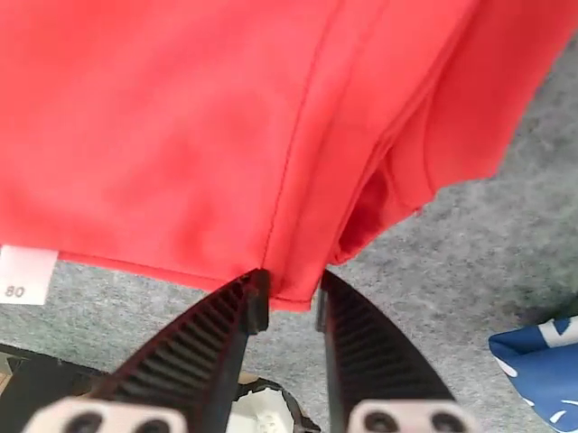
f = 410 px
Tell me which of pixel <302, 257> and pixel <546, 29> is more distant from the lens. Pixel <302, 257>
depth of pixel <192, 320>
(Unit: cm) ~10.4 cm
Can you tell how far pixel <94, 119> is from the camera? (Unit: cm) ~13.1 cm
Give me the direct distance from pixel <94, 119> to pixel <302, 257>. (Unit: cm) ~8.0 cm
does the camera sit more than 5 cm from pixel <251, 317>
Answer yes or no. Yes
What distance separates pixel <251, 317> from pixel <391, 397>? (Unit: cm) ~5.0 cm
